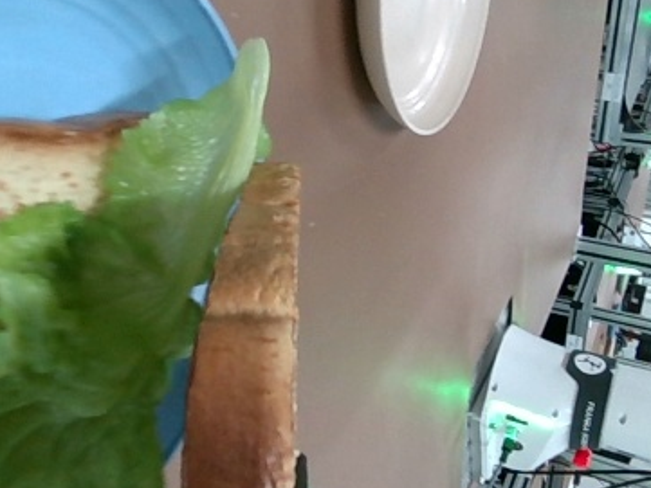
Which is nearer in depth, point <395, 416> or point <15, 341>? -> Point <15, 341>.
Please estimate how far point <137, 31> lies from point <395, 416>. -> 47.1 cm.
Between point <307, 276> and point <431, 292>, which is at greater depth? -> Point <431, 292>.
distance point <531, 280> and point <504, 316> -> 17.5 cm.
Please verify whether the lens is less than 200 cm from point <504, 316>. -> Yep.
